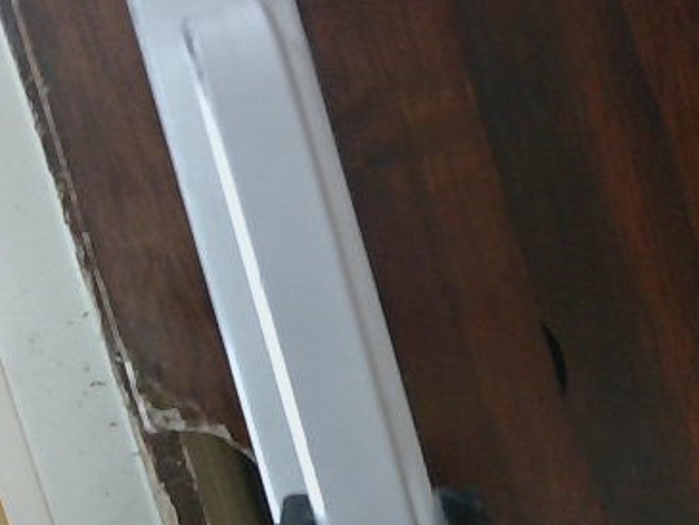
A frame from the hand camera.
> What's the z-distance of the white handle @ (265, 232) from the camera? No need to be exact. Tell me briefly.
Relative to the camera, the white handle @ (265, 232) sits at a depth of 14 cm.
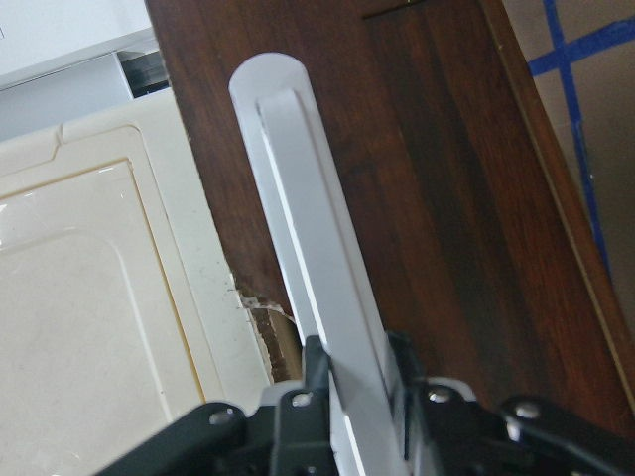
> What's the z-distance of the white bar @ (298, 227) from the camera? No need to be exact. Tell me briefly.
Relative to the camera, the white bar @ (298, 227) sits at a depth of 14 cm.
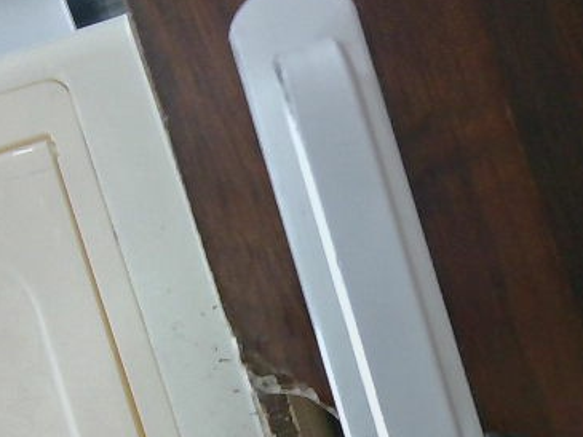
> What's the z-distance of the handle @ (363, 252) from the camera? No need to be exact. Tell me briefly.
Relative to the camera, the handle @ (363, 252) sits at a depth of 14 cm.
